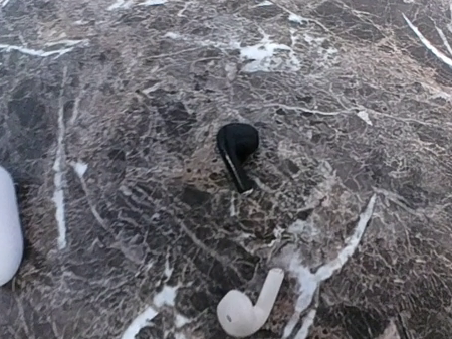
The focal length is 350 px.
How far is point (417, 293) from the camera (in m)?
0.124
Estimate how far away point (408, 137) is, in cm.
14.9
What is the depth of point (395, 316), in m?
0.122
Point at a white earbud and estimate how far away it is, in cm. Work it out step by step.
Pixel: (241, 318)
Edge pixels: (220, 323), (278, 292)
Span in pixels = √((278 - 220)² + (323 - 292)²) = 66 px
Physical span ≈ 2.6 cm
Distance from the camera = focal length · physical span / span in pixels = 350 · 2.6 / 66 = 13.8 cm
